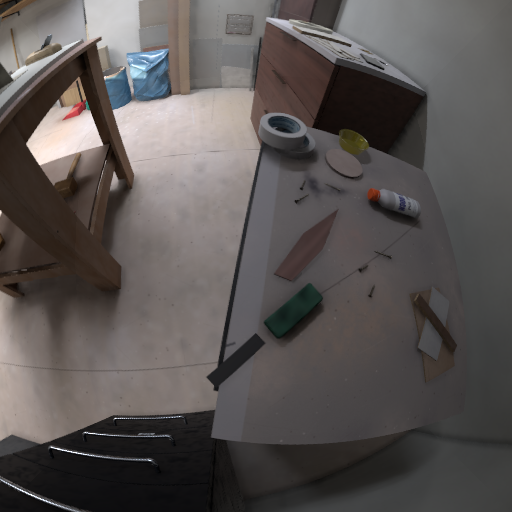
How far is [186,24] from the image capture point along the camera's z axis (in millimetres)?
1101

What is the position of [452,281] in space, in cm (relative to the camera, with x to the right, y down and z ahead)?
(49.7, 6.5, 43.1)

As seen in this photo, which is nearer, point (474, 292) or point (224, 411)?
point (224, 411)

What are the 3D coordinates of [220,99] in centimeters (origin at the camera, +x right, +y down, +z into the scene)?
(-32.2, -141.8, 173.5)

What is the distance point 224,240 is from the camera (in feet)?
3.720

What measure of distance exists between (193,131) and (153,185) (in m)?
0.579

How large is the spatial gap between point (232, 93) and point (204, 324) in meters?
2.042

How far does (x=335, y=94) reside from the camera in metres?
0.611

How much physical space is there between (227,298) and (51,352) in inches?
38.16

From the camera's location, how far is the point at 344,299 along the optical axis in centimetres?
37.4

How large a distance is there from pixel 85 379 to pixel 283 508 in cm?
101.9

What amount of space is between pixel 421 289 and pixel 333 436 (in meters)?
0.346

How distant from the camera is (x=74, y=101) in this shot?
1583mm

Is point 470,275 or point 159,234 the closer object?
point 470,275

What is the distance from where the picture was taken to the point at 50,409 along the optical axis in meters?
0.618

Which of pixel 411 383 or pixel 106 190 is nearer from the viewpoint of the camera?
pixel 411 383

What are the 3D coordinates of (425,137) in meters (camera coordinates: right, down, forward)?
(0.691, -0.483, 0.670)

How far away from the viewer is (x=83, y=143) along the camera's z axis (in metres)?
1.339

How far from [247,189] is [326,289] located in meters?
1.031

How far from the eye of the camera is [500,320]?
44.0 cm

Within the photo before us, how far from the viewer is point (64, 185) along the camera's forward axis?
2.451 ft

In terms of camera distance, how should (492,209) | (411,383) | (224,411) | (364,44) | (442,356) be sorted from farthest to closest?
(364,44)
(492,209)
(442,356)
(411,383)
(224,411)

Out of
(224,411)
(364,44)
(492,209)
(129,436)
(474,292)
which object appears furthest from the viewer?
(364,44)
